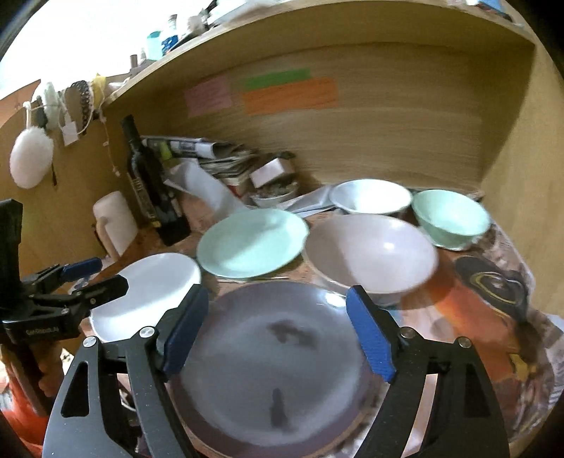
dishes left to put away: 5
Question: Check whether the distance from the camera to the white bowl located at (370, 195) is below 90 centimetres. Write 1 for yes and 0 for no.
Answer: 1

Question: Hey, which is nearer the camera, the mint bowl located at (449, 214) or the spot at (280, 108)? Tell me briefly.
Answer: Closer: the mint bowl located at (449, 214)

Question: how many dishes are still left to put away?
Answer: there are 5 dishes left to put away.

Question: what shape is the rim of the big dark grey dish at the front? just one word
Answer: round

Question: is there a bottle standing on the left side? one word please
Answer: yes

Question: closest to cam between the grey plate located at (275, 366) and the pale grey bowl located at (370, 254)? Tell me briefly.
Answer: It looks like the grey plate is nearer.

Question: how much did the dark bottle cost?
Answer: i can't tell the bottle's price from a photo.

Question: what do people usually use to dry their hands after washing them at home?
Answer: a towel

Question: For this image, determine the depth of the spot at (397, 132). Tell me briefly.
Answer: Somewhere near 33.7 centimetres.

